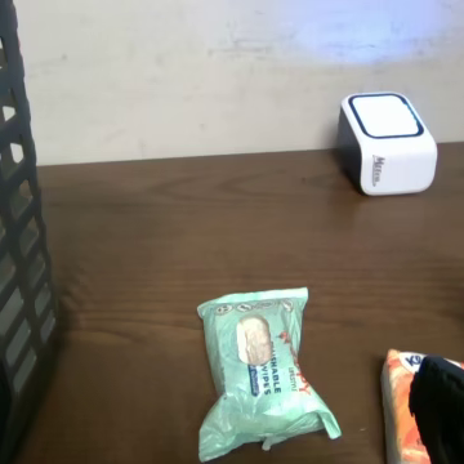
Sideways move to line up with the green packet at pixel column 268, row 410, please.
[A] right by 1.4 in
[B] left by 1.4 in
A
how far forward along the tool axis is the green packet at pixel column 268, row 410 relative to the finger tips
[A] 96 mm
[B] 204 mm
A
